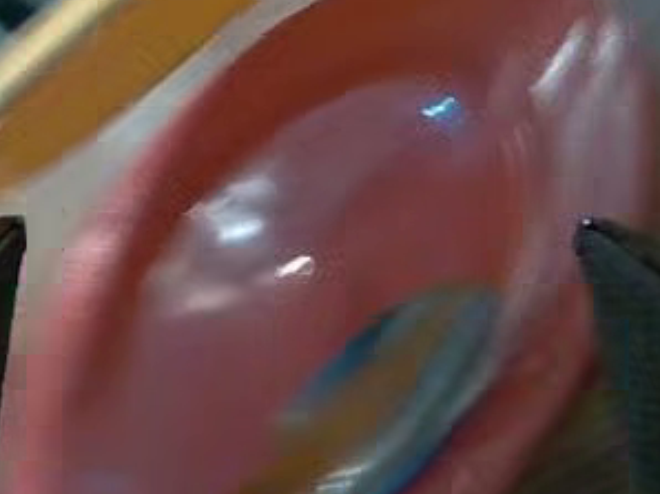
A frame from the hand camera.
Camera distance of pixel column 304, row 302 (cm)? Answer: 23.2
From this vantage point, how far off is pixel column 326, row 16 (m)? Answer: 0.287
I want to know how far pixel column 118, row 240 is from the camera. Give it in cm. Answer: 31.4
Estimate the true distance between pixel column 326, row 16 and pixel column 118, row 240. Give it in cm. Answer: 10.7
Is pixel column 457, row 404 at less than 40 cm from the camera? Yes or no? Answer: Yes.
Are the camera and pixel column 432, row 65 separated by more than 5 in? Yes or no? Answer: Yes.
